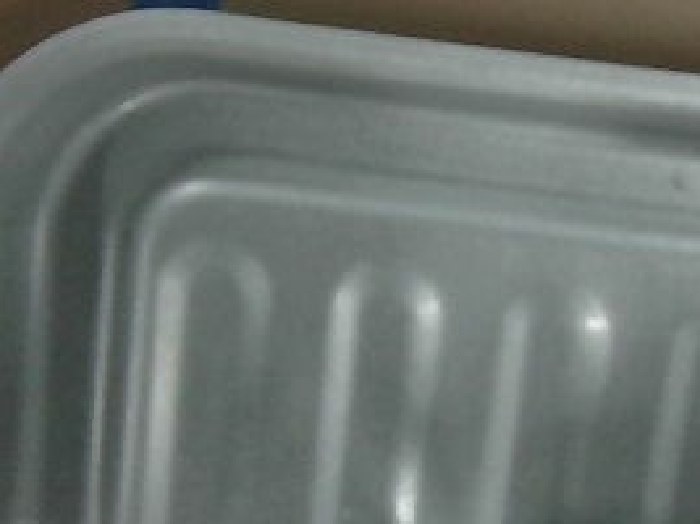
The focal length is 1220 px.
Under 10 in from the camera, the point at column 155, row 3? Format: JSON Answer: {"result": true}
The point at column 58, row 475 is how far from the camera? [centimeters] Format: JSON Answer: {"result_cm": 15.3}
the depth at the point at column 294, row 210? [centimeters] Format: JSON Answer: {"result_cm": 14.5}
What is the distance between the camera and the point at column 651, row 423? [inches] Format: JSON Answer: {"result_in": 5.7}
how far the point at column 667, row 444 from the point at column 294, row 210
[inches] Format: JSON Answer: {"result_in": 2.1}
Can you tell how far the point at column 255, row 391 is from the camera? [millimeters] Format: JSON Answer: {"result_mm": 150}
